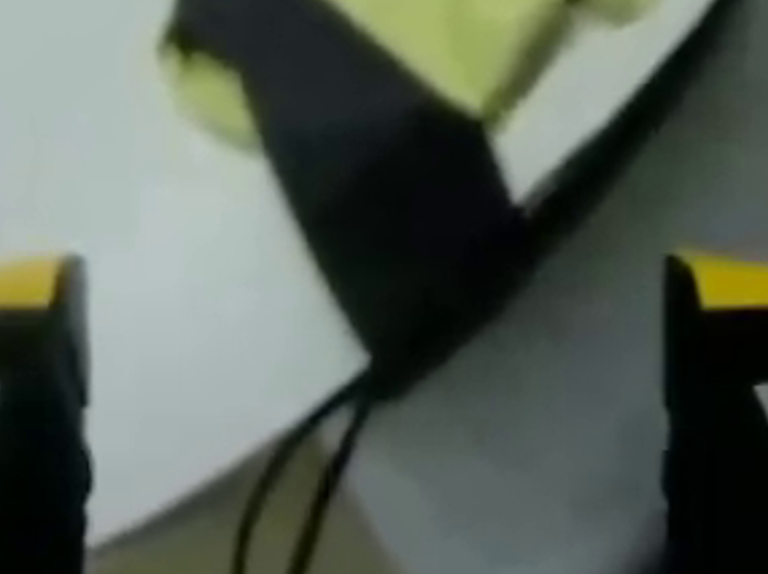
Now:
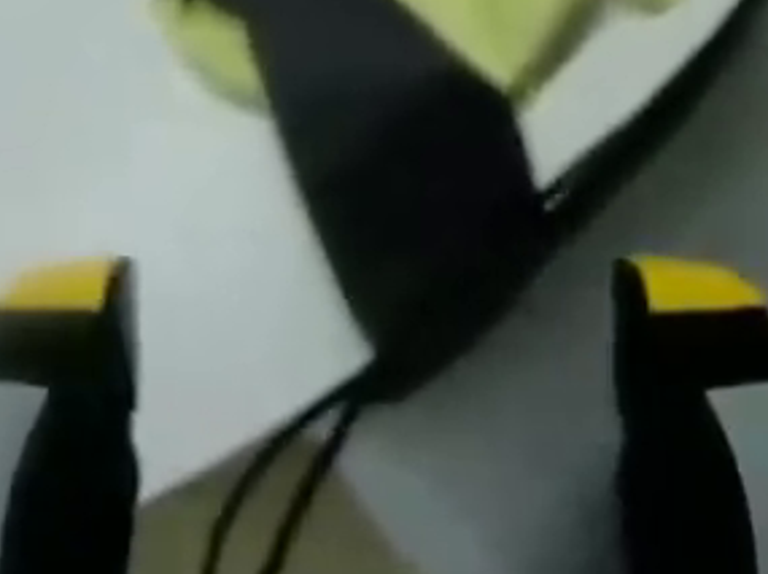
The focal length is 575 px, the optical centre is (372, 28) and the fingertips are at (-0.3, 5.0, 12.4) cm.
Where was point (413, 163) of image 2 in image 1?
[394, 192]
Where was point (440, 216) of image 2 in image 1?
[422, 238]
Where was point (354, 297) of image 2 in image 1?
[350, 311]
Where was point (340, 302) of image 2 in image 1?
[337, 316]
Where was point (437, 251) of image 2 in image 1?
[421, 269]
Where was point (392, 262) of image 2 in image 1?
[382, 281]
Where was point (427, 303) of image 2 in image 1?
[413, 315]
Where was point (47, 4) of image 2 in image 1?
[59, 71]
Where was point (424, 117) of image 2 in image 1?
[402, 153]
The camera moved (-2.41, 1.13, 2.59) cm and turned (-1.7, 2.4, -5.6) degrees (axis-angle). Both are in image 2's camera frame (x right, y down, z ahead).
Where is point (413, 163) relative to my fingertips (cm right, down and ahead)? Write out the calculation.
Match in image 1: (394, 192)
Lens distortion: small
With the camera's turn undone = (394, 192) rotated by (1.7, -2.4, 5.6) degrees = (355, 174)
Disparity in x = 355 - 413 = -58 px
Pixels from centre = 355 - 372 = -17 px
Depth = (focal length * move right - pixels from centre * move ahead) / disparity = (575 * (-2.41) - (-17) * 2.59) / (-58) = (-1385.75 - (-44.03)) / (-58) = -1341.72 / (-58) = 23.1 cm
Right of the camera = (x - centre x) * depth / focal length = (413 - 372) * 23.1 / 575 = 1.6 cm
Down from the camera = (y - centre y) * depth / focal length = (163 - 28) * 23.1 / 575 = 5.4 cm
From the fingertips = (right, down, depth) - fingertips = (1.6, 5.4, 23.1) - (-0.3, 5.0, 12.4) = (1.9, 0.4, 10.7) cm
Is that point where the fingertips would close? no
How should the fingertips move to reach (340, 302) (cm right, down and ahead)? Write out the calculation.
Match in image 1: (337, 316)
Lens distortion: too large to triangulate
Depth by eye ~ 20.4 cm
Right of the camera ~ -1.2 cm
Down from the camera ~ 10.6 cm
From the fingertips = (right, down, depth) - fingertips = (-1.2, 10.6, 20.4) - (-0.3, 5.0, 12.4) = (-0.9, 5.6, 8.0) cm
Is that point where the fingertips would close? no
